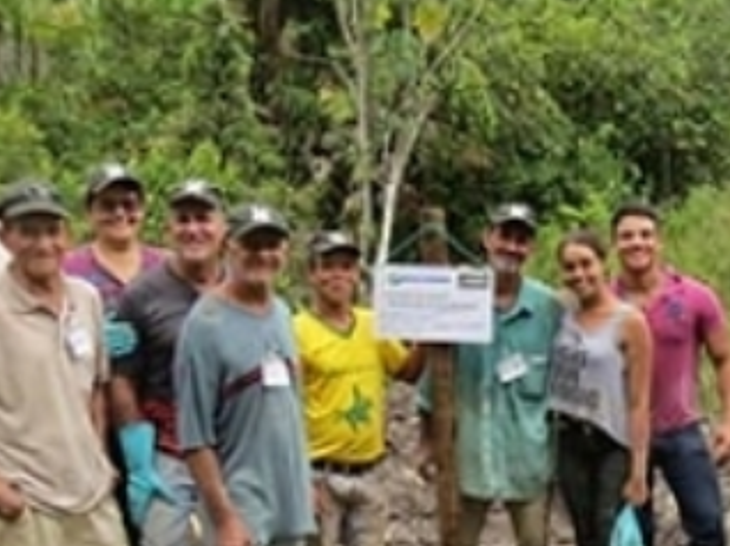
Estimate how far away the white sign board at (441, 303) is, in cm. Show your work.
Edge pixels: (375, 302), (493, 306)
Real size ≈ 33.3 cm
Apparent size = √((493 - 375)² + (306 - 302)²) = 118 px
Focal length ≈ 2010 px
Depth = focal length · real size / apparent size = 2010 · 33.3 / 118 = 567.2 cm
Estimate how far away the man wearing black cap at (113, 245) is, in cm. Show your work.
Edge pixels: (143, 186), (64, 270)
Real size ≈ 31.3 cm
Apparent size = √((143 - 64)² + (270 - 186)²) = 115 px
Depth = focal length · real size / apparent size = 2010 · 31.3 / 115 = 547.1 cm
